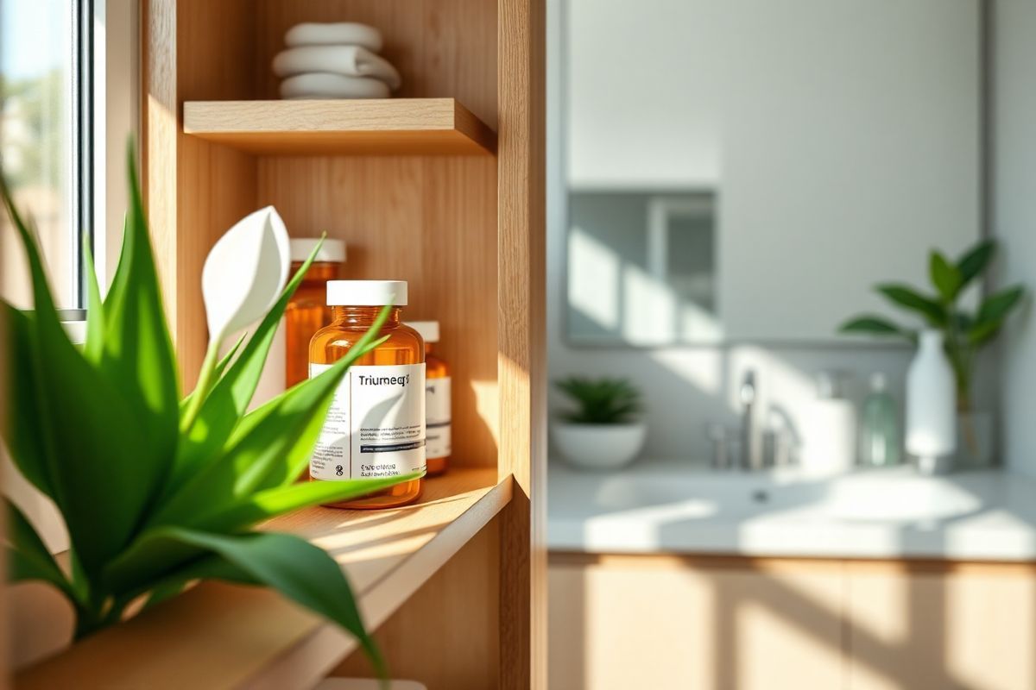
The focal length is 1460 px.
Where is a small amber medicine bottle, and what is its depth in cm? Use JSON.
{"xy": [372, 394], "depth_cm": 64.5}
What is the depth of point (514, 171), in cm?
70.1
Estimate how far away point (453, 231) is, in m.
0.744
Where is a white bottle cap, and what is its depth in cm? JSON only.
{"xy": [366, 293], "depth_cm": 65.2}
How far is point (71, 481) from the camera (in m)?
0.535
